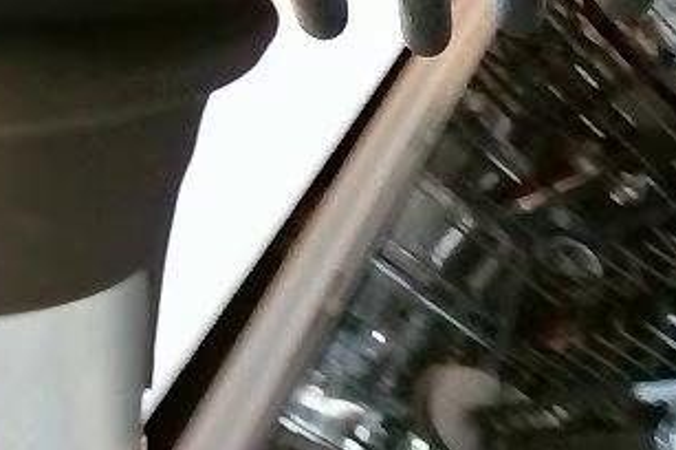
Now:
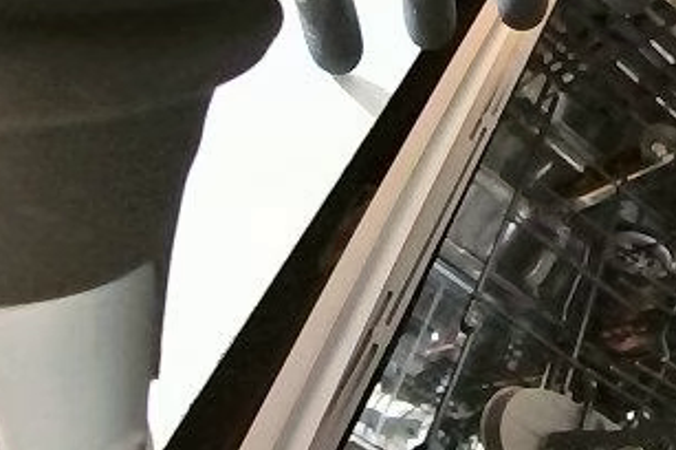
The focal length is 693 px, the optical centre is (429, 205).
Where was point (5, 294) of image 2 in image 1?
on the gripper
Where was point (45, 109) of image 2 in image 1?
on the gripper
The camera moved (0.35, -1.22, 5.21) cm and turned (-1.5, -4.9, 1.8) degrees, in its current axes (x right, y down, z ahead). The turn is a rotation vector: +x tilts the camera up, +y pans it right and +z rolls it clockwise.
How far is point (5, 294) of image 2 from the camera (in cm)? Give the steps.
Match in image 1: it moves with the camera, so can't triangulate
Depth ≈ 5.5 cm
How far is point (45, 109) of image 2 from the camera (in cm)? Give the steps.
Match in image 1: it moves with the camera, so can't triangulate
Depth ≈ 4.7 cm
